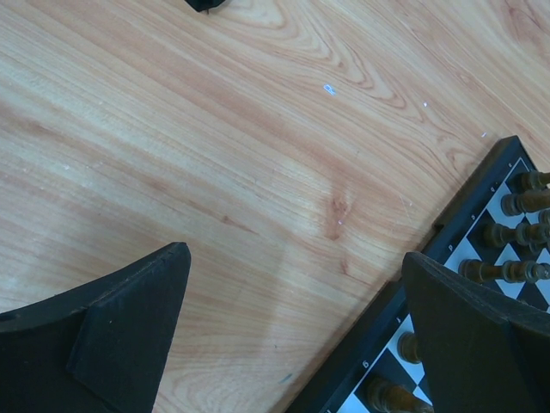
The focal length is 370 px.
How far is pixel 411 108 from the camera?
0.26 metres

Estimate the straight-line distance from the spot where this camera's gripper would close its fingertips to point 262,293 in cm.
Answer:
5.5

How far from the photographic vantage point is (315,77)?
9.03 inches

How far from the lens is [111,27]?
0.609ft

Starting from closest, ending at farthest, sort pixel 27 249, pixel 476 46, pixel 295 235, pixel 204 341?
pixel 27 249, pixel 204 341, pixel 295 235, pixel 476 46

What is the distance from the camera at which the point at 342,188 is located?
225 millimetres

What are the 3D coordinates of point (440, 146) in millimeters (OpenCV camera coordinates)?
(121, -44, 265)

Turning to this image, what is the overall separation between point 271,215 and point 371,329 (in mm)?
84

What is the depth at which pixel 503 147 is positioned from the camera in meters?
0.28

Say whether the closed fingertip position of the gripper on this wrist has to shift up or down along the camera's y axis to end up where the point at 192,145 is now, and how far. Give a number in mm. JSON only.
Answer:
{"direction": "up", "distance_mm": 51}

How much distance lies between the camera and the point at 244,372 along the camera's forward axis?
7.32 inches

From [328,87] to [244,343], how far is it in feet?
0.52

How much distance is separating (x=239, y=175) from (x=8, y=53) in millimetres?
114

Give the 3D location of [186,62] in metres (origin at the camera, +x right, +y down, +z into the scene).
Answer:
(-0.047, -0.076, 0.198)

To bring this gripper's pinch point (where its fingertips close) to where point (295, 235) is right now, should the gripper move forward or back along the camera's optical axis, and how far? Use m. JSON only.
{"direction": "forward", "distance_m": 0.060}

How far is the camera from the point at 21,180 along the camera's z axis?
161mm

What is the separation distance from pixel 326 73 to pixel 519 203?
0.16 m

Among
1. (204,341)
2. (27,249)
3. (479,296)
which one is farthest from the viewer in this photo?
(204,341)

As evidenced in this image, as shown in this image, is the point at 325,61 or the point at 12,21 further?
the point at 325,61

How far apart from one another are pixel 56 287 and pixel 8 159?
5.7 centimetres

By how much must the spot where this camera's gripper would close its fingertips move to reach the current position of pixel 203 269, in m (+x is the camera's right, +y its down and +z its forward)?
(-0.043, 0.011, 0.037)

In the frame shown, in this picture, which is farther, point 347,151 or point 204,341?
point 347,151

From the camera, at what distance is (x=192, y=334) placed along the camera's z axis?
0.588 feet

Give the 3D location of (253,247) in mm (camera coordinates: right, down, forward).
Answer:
(-11, 22, 198)

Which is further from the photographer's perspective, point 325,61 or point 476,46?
point 476,46

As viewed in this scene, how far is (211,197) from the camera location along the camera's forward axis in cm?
19.3

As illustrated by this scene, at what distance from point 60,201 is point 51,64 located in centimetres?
6.3
